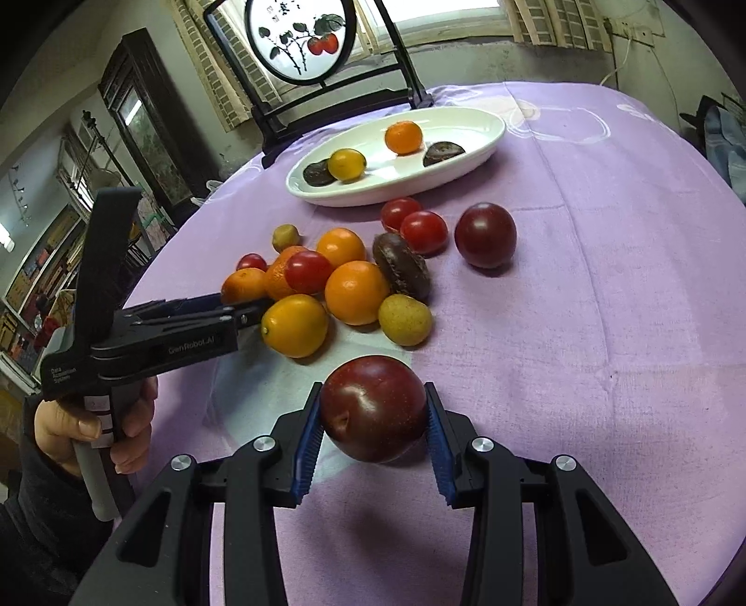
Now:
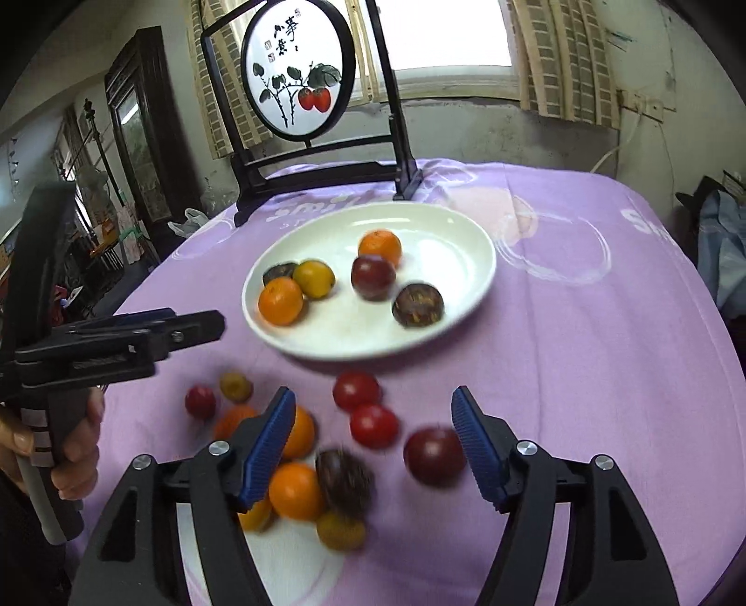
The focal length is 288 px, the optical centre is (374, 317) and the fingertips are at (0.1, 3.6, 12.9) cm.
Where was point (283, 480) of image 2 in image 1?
[340, 278]
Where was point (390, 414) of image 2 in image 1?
[437, 216]
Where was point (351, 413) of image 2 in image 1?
[399, 227]
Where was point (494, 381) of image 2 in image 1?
[524, 199]
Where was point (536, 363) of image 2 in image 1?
[558, 187]
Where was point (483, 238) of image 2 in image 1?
[492, 116]
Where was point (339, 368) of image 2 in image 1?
[382, 204]
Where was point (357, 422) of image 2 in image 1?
[407, 224]
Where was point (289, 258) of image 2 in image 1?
[323, 158]
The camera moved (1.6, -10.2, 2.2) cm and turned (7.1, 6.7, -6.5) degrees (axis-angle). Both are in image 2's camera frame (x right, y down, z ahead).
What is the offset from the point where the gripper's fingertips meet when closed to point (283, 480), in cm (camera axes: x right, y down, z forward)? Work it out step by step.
Same point in image 1: (340, 278)
Lens distortion: too large to triangulate
Estimated depth ≈ 13.7 cm
Right of the camera ≈ -5.1 cm
Down from the camera ≈ 9.2 cm
Offset = (right, down, depth) - fingertips = (-5.1, 9.2, 13.7) - (0.1, 3.6, 12.9) = (-5.2, 5.6, 0.8) cm
Between the fingers? no
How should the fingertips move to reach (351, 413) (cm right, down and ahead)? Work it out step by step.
Same point in image 1: (399, 227)
Lens distortion: small
Without the rotation = (399, 227) rotated by (-7.1, -6.7, 6.5) degrees = (373, 267)
Shift in y = 267 - 413 = -146 px
Pixels from centre = 267 - 317 = -50 px
Depth = (focal length * move down - pixels from centre * move ahead) / shift = (288 * (-10.2) - (-50) * 2.2) / (-146) = (-2937.6 - (-110)) / (-146) = -2827.6 / (-146) = 19.4 cm
Right of the camera ≈ -1.6 cm
Down from the camera ≈ 6.7 cm
Offset = (right, down, depth) - fingertips = (-1.6, 6.7, 19.4) - (0.1, 3.6, 12.9) = (-1.7, 3.1, 6.5) cm
Between the fingers? no
